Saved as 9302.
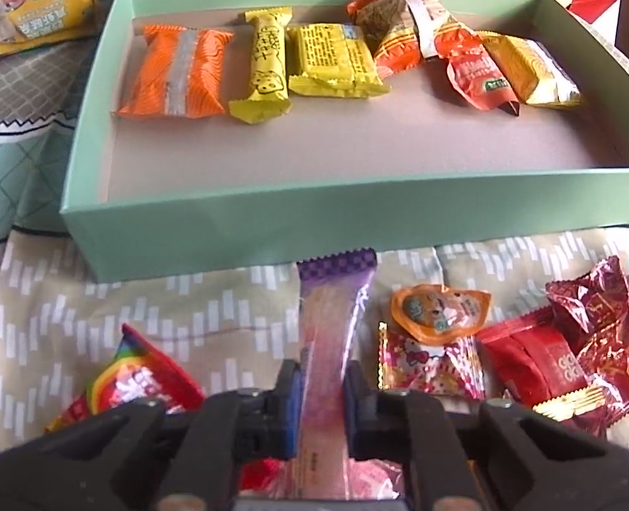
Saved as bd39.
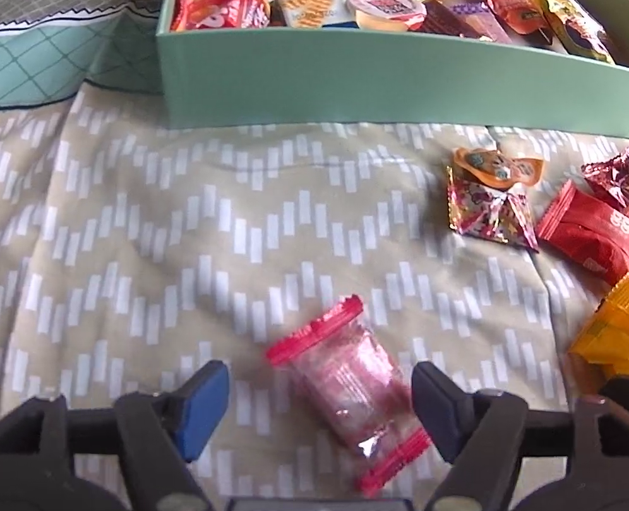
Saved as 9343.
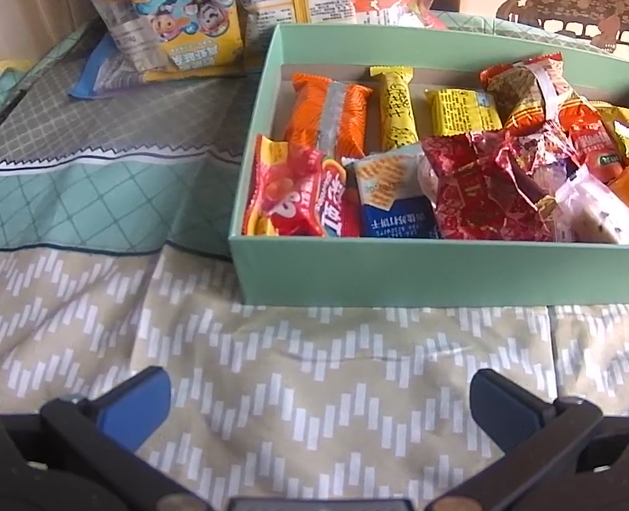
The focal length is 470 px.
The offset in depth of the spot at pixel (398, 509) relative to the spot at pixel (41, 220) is -24.2 cm.
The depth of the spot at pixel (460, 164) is 25.8 cm.
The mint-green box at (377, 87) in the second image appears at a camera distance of 22.4 cm.
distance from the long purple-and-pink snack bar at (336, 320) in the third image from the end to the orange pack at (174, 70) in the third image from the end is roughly 21.8 cm
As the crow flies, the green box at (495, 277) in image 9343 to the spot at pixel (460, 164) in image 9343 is 6.9 cm.
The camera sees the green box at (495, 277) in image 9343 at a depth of 23.4 cm.
